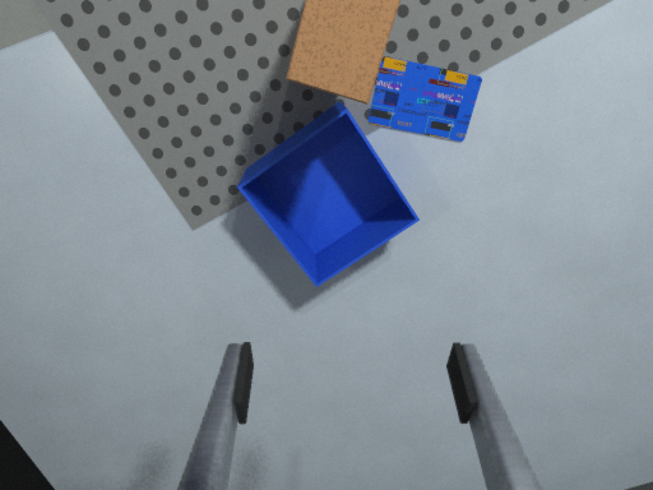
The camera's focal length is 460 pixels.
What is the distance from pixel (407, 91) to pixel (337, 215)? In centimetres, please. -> 12.0 cm
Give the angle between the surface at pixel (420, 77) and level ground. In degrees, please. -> 0 degrees
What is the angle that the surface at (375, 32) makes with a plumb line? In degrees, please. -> 90 degrees
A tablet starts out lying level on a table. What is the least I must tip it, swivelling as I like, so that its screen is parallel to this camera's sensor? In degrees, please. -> 22 degrees
